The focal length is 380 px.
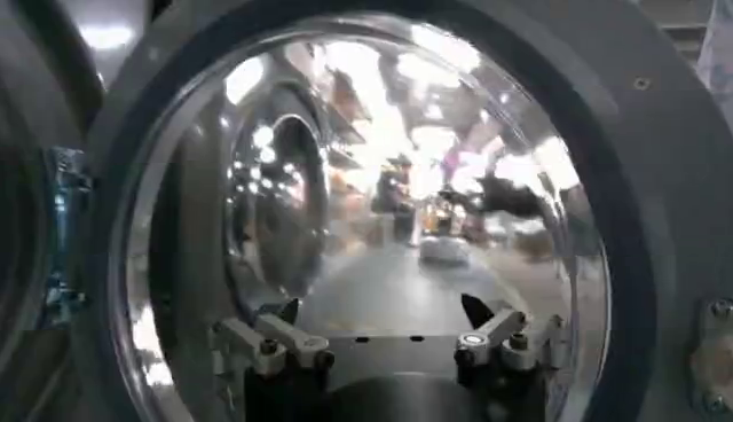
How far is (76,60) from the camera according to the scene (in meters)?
0.364

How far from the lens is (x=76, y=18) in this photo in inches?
14.38

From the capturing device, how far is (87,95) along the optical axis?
37.8cm

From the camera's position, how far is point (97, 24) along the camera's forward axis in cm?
39.1

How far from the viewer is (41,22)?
336 mm

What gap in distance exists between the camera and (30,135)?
0.335 metres
